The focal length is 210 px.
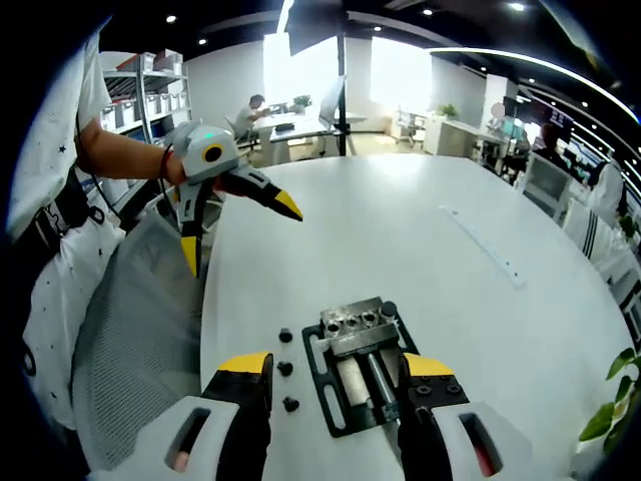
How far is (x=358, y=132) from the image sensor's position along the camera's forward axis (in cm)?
415.2

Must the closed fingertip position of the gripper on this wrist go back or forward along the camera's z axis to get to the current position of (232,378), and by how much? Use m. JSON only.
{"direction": "back", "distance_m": 0.052}

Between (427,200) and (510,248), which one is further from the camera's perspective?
(427,200)

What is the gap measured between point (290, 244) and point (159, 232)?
26.0 cm

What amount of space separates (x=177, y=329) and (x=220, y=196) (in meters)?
1.19

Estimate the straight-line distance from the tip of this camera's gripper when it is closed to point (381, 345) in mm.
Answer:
119

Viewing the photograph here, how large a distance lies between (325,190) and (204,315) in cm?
43.6

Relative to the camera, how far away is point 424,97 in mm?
3530

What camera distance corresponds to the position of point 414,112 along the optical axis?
3358mm

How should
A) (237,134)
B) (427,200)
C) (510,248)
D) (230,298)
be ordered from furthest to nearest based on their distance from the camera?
(237,134) → (427,200) → (510,248) → (230,298)

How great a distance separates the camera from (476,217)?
0.49 metres

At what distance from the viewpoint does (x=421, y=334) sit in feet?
0.88

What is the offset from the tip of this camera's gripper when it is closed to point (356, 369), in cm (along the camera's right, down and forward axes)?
(2.4, 6.7, 8.8)

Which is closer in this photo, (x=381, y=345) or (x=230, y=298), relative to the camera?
(x=381, y=345)

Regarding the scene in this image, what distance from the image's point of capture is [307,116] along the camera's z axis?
2132mm

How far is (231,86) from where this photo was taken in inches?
108.31

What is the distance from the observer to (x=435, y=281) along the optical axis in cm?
33.8

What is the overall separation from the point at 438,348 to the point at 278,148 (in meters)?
2.18

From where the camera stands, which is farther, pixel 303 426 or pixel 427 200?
pixel 427 200

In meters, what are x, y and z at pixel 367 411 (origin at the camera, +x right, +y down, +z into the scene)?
(0.038, 0.166, 0.179)

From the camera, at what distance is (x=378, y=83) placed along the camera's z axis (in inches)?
130.39

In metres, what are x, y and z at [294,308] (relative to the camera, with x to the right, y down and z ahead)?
(-0.053, 0.079, 0.307)

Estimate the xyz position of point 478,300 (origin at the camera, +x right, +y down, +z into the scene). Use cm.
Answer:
(25.7, 7.9, 30.1)

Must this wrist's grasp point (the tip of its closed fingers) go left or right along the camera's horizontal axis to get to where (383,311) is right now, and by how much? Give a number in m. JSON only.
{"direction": "right", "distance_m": 0.055}

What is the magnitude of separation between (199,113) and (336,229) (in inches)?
175.63

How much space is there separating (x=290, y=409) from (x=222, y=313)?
182 millimetres

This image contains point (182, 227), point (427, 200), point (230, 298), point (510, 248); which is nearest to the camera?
point (182, 227)
